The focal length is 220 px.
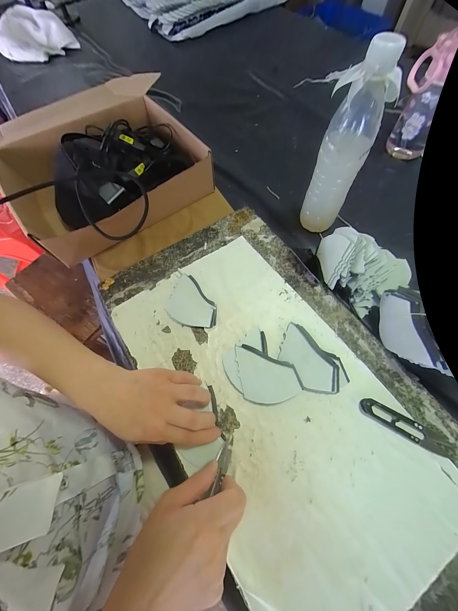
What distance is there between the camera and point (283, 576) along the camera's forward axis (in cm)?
21.8

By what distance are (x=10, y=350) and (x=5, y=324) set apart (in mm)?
32

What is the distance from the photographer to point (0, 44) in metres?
0.733

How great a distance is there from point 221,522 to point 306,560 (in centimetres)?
11.2

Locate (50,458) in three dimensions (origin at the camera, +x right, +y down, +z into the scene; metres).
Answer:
(-0.167, 0.143, 0.207)

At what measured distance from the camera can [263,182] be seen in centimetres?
49.7

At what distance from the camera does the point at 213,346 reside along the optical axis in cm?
31.5

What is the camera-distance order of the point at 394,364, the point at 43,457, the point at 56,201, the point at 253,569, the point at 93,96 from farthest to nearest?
the point at 93,96, the point at 56,201, the point at 394,364, the point at 253,569, the point at 43,457

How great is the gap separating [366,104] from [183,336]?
369mm

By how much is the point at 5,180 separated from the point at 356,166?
63.6 centimetres

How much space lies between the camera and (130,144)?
44.4cm

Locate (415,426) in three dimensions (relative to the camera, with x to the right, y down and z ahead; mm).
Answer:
(222, 144, 264)

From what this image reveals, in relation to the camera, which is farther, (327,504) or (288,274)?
(288,274)

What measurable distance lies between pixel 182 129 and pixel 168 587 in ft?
2.053

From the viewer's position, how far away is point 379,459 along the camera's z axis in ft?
0.838

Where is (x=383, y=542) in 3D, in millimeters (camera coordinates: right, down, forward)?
(157, 241, 226)

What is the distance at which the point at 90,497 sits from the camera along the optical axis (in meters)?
0.229

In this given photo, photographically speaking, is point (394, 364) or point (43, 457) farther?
point (394, 364)

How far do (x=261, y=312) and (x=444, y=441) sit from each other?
264 mm

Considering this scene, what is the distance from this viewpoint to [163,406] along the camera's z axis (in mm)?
238

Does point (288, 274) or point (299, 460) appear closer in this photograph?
point (299, 460)

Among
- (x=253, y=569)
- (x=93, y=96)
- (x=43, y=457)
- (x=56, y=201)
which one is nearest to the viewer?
(x=43, y=457)

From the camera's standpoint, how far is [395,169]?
1.583 feet
